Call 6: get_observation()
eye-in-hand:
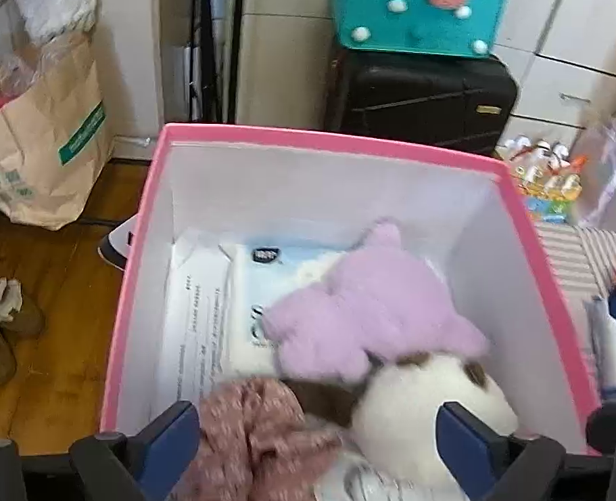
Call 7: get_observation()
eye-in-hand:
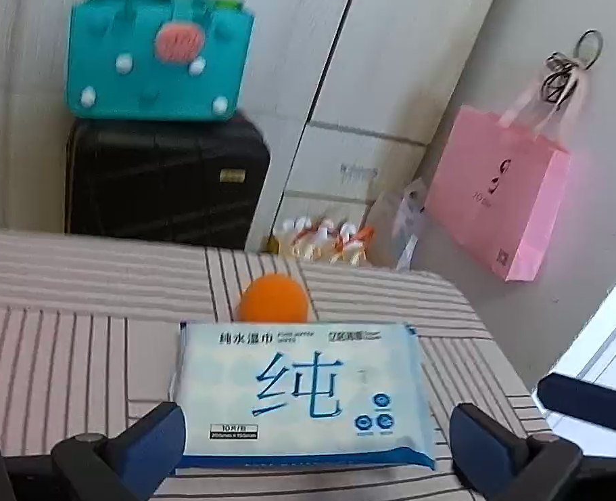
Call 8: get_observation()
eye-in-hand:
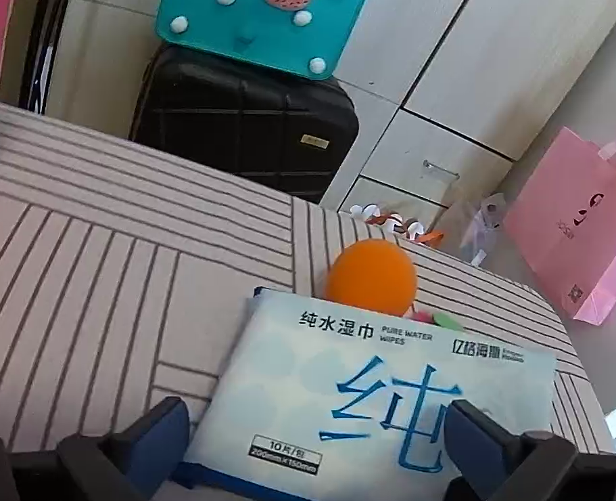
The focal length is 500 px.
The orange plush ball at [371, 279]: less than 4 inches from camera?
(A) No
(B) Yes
A
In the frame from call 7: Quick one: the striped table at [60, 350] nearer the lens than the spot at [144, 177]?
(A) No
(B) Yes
B
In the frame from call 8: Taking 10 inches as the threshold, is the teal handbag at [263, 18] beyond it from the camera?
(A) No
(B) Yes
B
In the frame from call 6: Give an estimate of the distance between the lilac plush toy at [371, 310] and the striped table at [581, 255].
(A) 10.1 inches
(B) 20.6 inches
A
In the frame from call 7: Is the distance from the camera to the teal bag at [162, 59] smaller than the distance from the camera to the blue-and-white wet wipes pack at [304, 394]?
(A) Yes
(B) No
B
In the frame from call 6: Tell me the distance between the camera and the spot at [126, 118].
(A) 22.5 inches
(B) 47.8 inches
B
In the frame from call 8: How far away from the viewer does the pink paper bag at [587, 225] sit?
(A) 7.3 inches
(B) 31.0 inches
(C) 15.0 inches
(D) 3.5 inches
B
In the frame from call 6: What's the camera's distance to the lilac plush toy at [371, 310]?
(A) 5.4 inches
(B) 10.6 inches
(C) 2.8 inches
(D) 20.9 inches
B
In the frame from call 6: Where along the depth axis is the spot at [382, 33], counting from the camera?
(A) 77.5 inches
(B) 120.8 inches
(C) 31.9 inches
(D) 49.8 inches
C
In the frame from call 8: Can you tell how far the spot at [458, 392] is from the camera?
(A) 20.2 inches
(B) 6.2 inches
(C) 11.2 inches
B
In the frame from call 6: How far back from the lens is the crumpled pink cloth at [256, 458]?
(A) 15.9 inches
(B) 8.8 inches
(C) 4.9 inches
B
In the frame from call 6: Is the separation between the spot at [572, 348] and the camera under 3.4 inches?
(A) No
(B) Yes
A
